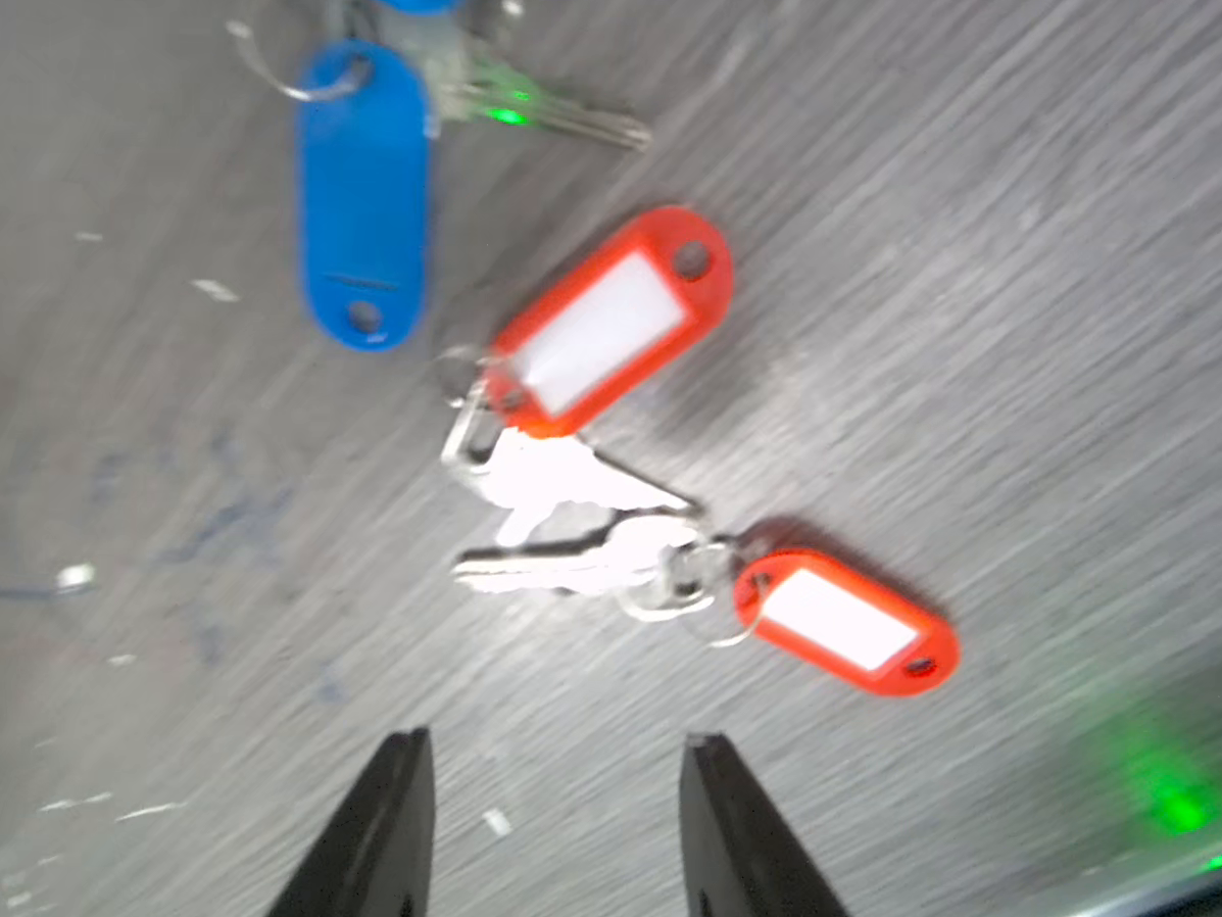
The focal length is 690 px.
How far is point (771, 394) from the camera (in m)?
0.123
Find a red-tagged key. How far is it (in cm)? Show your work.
Position in the image: (641, 298)
Opposite edges: (497, 408), (721, 237)
Apparent size = sqrt((721 - 497)^2 + (408 - 237)^2) = 282 px
True size ≈ 4.9 cm
Distance = focal length * true size / apparent size = 690 * 4.9 / 282 = 12.0 cm
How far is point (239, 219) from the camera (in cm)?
12.2
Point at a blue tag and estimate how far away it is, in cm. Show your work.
Position in the image: (362, 136)
Opposite edges: (300, 197), (426, 193)
Apparent size = sqrt((426 - 300)^2 + (197 - 193)^2) = 126 px
True size ≈ 2.2 cm
Distance = focal length * true size / apparent size = 690 * 2.2 / 126 = 12.0 cm
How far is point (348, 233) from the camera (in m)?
0.118
